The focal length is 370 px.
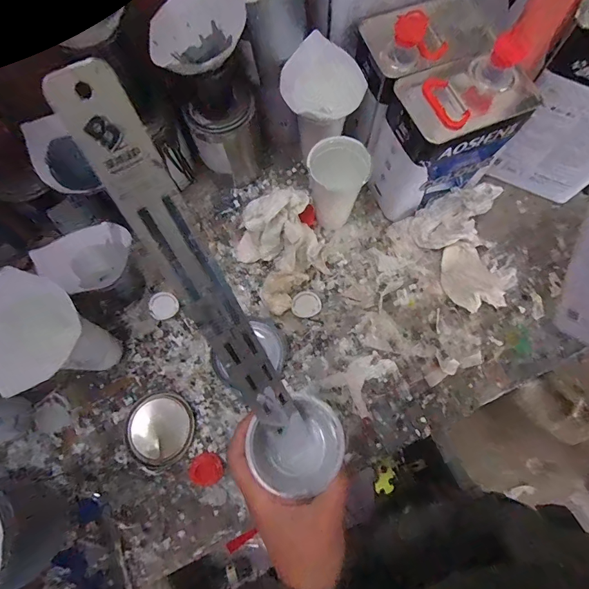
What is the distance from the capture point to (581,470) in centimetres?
123.9

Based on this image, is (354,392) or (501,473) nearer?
(354,392)

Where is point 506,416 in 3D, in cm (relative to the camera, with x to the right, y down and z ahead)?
(75.9, 43.6, 132.9)

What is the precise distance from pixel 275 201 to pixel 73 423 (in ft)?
1.448

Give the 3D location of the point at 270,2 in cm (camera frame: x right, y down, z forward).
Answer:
(-3.0, -37.6, 47.9)

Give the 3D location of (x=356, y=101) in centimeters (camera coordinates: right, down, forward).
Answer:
(9.0, -28.2, 54.4)

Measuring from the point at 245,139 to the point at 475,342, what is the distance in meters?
0.489

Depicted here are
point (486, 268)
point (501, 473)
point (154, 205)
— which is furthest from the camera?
point (501, 473)

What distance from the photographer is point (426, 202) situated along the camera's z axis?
1.987 feet

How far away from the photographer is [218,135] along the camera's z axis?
0.550 meters

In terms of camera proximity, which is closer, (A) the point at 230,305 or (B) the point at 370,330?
(A) the point at 230,305

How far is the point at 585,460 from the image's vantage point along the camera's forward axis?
124.3 centimetres

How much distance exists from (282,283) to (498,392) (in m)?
0.354

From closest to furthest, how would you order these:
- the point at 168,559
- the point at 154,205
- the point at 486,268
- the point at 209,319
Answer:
the point at 154,205
the point at 209,319
the point at 168,559
the point at 486,268

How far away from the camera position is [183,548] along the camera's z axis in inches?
19.57

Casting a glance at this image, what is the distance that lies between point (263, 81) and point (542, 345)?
576 mm

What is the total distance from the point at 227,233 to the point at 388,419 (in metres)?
0.387

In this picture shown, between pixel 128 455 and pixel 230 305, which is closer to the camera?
pixel 230 305

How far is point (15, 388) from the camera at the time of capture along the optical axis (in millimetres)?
409

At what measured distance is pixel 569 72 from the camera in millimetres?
454

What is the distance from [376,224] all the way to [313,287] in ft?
0.508

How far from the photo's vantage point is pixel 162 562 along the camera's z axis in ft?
1.648

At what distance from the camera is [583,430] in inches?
39.83
